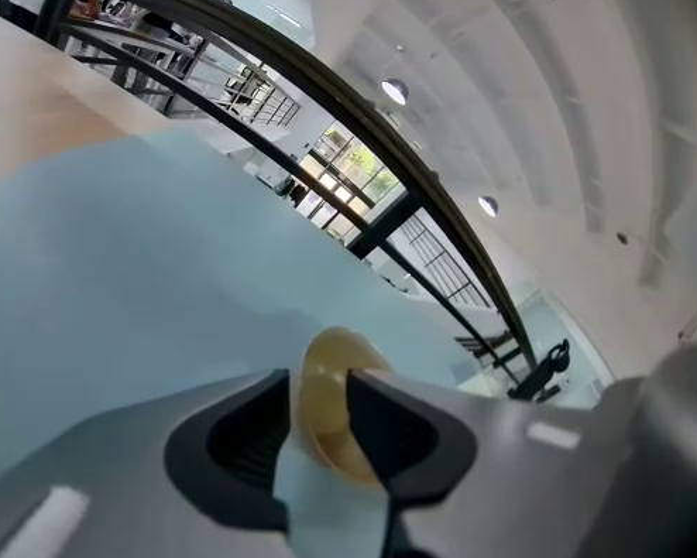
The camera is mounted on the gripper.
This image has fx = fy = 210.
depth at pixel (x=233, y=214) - 27.2 centimeters
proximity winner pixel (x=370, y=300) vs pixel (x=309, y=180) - Pixel (x=370, y=300)
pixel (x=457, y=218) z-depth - 62.8 centimeters
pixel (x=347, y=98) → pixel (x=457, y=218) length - 46.5 centimeters
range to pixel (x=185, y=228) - 19.4 centimeters
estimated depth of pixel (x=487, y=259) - 74.5 centimeters
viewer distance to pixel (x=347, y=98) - 40.5 centimeters
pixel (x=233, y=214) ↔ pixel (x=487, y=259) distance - 83.4 centimeters
